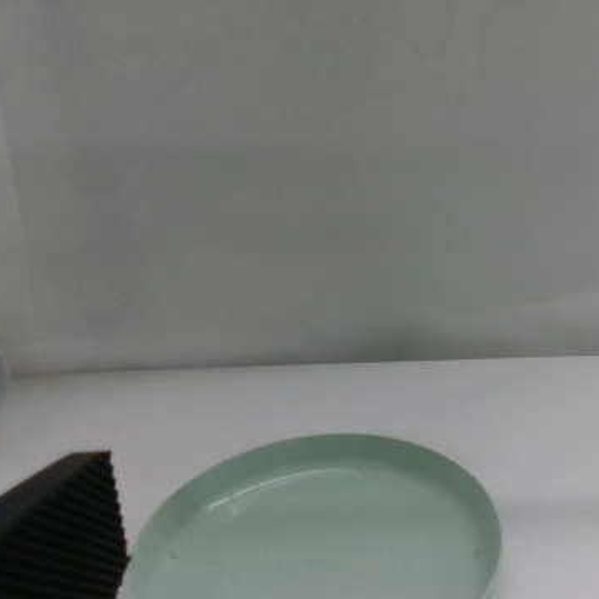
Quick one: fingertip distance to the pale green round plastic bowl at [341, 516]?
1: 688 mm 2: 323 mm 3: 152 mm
2
